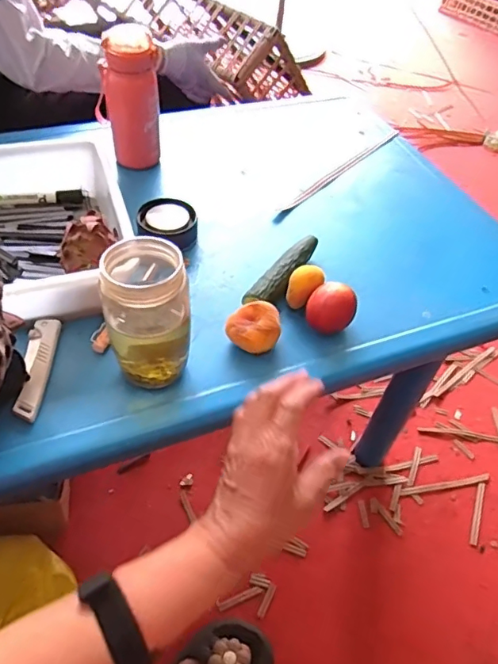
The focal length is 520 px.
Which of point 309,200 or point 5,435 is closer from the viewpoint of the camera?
point 5,435

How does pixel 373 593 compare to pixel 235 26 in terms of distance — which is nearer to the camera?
pixel 373 593

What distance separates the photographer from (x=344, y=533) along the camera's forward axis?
938 mm

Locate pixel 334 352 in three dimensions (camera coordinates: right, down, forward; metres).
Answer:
(0.093, 0.023, 0.566)

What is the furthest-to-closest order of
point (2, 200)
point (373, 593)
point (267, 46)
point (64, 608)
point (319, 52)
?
1. point (319, 52)
2. point (267, 46)
3. point (373, 593)
4. point (2, 200)
5. point (64, 608)

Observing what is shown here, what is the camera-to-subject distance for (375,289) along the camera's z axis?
64.8 cm

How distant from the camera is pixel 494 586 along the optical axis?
35.72 inches

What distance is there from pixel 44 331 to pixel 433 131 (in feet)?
5.821

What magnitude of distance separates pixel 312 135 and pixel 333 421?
0.562 meters

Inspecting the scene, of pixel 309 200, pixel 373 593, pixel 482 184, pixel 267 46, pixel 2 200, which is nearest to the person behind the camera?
pixel 2 200

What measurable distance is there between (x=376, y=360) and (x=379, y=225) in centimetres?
24.2

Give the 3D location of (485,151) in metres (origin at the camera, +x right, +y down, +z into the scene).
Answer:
(0.840, -0.640, 1.845)

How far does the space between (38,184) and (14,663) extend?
1.836ft

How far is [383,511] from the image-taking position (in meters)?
0.975

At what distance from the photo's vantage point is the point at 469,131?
1.913m

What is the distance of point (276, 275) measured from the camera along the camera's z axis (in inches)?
23.41

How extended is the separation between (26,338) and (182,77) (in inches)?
26.34

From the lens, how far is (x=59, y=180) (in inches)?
27.12

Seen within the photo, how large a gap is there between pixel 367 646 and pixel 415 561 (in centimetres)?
17.1

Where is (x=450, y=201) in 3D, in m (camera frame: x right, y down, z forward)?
(0.302, -0.195, 0.777)

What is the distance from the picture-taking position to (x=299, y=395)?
41.9 centimetres

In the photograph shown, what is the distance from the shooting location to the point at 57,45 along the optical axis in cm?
80.9
